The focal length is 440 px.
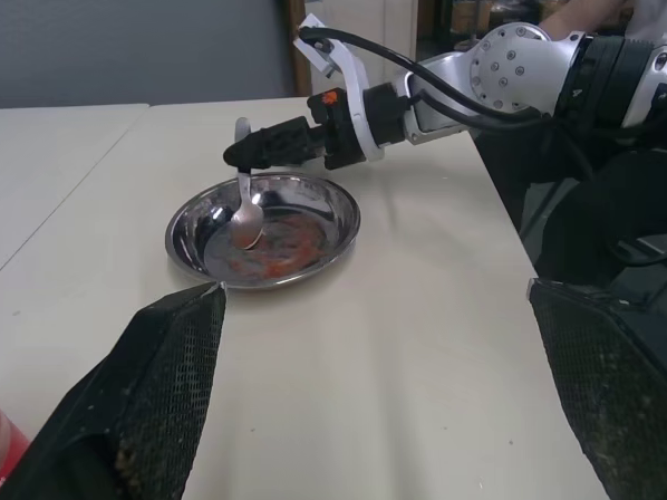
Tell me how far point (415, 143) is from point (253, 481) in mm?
273

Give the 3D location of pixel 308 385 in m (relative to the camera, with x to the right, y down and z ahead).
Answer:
(-0.014, 0.076, 0.245)

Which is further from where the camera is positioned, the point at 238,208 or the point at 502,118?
the point at 238,208

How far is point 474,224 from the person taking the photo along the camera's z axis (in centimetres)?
35.0

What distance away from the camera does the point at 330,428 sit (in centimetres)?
22.5

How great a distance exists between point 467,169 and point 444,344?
0.219 m

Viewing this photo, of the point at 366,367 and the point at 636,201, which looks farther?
the point at 636,201

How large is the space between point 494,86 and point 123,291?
0.303m

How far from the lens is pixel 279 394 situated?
242mm

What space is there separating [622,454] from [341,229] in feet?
0.917

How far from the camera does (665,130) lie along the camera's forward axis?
10.67 inches

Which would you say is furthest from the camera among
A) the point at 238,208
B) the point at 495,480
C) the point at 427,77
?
the point at 238,208

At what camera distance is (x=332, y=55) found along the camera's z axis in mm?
330

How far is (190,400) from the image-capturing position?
0.253ft

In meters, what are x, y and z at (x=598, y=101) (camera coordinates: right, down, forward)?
(0.171, -0.096, 0.278)

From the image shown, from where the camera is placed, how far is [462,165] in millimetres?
430

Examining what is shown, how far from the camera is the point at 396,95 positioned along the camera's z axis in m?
0.336
